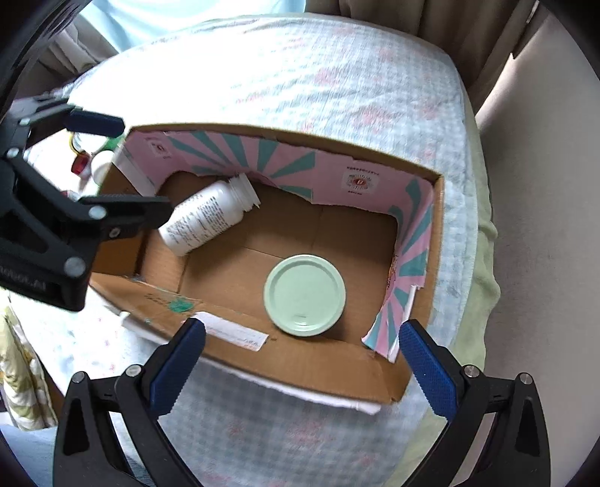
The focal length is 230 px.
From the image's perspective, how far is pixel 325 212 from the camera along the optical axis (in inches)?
8.91

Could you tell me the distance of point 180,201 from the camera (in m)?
0.24

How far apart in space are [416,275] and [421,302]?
2.1 cm

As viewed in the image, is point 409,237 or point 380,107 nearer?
point 409,237

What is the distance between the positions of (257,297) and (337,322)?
3.17 inches

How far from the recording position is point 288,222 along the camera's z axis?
0.23 m

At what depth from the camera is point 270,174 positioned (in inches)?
8.17

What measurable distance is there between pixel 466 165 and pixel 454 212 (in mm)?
83

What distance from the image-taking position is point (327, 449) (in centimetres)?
18.4

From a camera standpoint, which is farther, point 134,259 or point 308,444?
point 134,259

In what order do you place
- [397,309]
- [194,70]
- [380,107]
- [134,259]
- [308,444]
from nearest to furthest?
[397,309] < [308,444] < [134,259] < [380,107] < [194,70]

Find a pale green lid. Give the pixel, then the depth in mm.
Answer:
(304,295), 172 mm

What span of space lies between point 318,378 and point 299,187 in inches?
6.41

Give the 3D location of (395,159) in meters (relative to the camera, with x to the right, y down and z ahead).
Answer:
(0.065, -0.064, 0.139)

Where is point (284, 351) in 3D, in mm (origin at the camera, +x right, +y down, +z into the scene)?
(-12, 71, 156)

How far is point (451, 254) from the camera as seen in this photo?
214 millimetres

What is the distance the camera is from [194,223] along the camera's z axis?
0.20 m

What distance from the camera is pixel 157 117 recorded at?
11.15 inches
